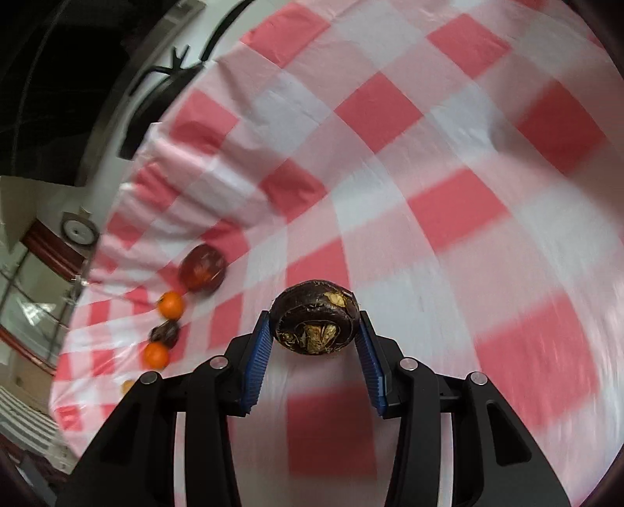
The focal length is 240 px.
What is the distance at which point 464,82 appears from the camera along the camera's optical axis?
0.122 m

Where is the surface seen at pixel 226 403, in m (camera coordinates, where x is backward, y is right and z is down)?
(-0.061, -0.027, 0.044)

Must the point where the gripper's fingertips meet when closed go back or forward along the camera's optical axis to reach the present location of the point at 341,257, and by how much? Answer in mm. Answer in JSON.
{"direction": "forward", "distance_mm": 46}

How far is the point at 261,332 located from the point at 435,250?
0.345ft

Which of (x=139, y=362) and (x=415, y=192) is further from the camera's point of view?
(x=139, y=362)

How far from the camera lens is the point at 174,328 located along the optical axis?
281mm

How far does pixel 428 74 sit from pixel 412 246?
5.71 inches

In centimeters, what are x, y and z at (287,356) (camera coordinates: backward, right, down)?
(-15.5, -1.8, 6.7)

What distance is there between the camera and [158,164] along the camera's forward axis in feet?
0.640

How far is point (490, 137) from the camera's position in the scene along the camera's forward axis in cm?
12.9

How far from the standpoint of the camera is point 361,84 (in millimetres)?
157

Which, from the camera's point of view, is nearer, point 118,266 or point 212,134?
point 212,134

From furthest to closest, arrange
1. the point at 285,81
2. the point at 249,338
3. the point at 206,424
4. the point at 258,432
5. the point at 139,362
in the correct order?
the point at 139,362 > the point at 285,81 > the point at 258,432 > the point at 249,338 > the point at 206,424

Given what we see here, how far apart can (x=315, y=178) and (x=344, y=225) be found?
0.201 ft

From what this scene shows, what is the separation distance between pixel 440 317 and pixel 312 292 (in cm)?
6.6

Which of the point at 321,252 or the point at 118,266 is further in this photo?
the point at 118,266

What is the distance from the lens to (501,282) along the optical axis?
92 millimetres

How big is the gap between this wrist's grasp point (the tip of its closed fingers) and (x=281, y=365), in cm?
4.9

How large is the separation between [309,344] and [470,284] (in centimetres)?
8.6

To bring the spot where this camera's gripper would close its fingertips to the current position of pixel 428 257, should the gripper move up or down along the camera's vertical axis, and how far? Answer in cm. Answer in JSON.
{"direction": "up", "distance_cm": 3.8}

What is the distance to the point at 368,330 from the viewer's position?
3.81 inches

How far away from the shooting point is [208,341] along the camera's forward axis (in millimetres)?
229

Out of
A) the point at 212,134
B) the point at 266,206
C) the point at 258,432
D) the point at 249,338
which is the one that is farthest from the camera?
the point at 266,206

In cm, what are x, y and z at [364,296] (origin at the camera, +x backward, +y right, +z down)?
(-14.4, 3.1, 2.3)

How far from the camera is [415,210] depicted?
0.154 metres

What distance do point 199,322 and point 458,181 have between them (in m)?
0.301

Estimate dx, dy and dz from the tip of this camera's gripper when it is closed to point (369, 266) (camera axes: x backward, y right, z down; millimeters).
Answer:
(-25, 35, -32)
